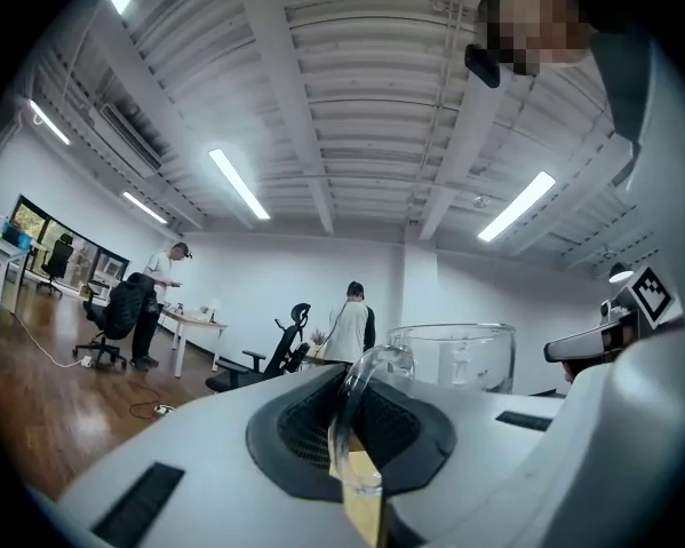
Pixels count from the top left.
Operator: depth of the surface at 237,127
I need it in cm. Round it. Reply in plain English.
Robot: The surface at 237,127 is at a depth of 154cm.
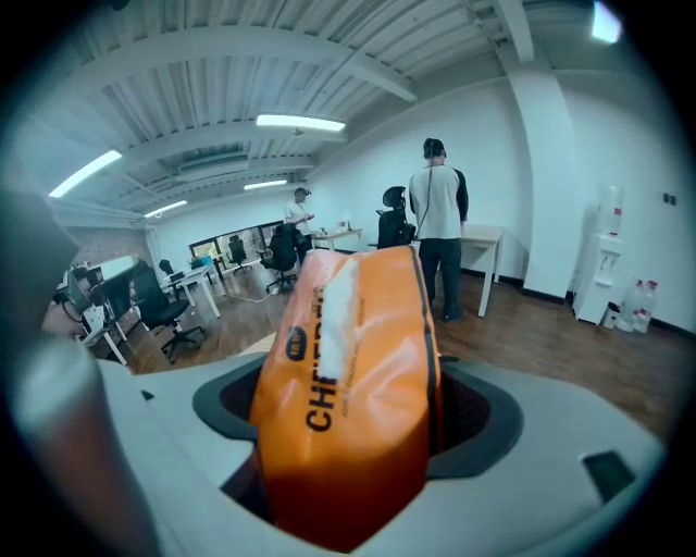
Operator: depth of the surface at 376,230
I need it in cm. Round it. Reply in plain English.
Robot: The surface at 376,230 is at a depth of 337cm.
